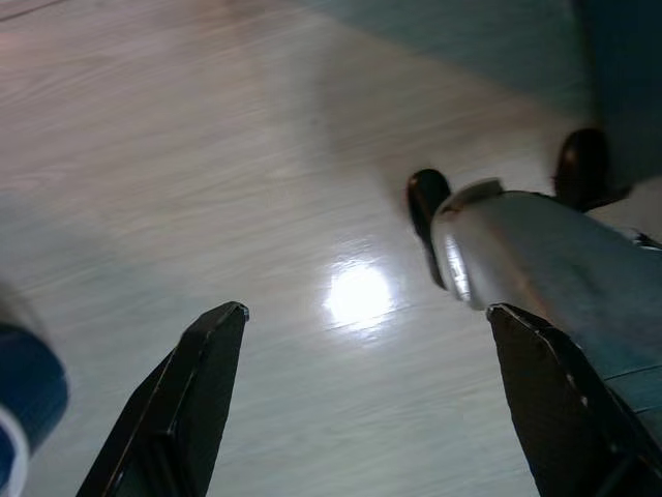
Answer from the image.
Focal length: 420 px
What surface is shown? A pale, wood-grain surface
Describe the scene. Two dark gripper fingers reach in from the bottom over a pale wood-grain surface with a bright glare spot on it. A shiny silver-grey object with a rounded end and black parts is on the right, near a dark blue-green shape in the upper corner. A blue rounded object with a white curved part is cut off at the left edge.
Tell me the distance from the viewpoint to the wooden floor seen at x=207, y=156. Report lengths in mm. 609
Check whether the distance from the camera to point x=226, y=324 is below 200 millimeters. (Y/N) Y
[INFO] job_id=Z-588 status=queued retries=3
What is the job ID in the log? Z-588
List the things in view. Two dark gripper fingers, a shiny silver-grey object with black parts, a dark blue-green shape, and a blue rounded object with a white curved part.
